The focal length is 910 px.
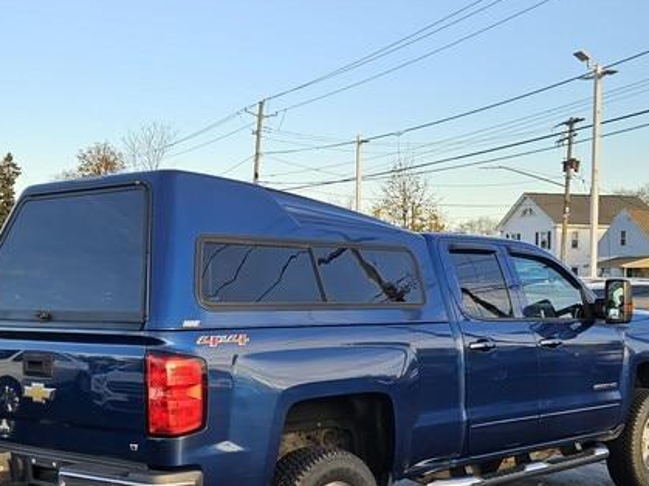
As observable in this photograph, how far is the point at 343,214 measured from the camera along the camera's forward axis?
5312 millimetres

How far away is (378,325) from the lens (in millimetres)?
5002

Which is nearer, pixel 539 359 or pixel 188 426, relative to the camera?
pixel 188 426

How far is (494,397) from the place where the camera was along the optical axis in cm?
565

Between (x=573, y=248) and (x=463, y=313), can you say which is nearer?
(x=463, y=313)

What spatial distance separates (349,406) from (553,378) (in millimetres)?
1801

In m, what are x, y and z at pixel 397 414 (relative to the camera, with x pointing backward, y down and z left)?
(-4.99, 0.95, -0.40)

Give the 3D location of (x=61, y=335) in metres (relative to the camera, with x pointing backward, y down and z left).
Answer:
(-4.41, 0.45, 1.28)

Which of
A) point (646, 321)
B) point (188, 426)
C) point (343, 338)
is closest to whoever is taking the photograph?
point (188, 426)

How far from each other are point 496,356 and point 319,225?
1480mm

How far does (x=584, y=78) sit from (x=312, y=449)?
26.7 meters

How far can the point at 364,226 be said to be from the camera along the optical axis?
17.6ft

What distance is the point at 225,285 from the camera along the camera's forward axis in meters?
4.39

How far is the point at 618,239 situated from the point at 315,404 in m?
72.1

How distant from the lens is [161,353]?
397 centimetres

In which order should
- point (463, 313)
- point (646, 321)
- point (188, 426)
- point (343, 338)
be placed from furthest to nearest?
1. point (646, 321)
2. point (463, 313)
3. point (343, 338)
4. point (188, 426)

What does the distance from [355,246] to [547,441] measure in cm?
209

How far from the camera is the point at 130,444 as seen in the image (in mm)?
4042

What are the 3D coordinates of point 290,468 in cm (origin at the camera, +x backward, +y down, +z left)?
(-449, 113, 17)

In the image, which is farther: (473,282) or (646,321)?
(646,321)

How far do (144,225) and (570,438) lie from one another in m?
3.55

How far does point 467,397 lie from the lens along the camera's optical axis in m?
5.45

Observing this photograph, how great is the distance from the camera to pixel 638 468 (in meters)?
6.77
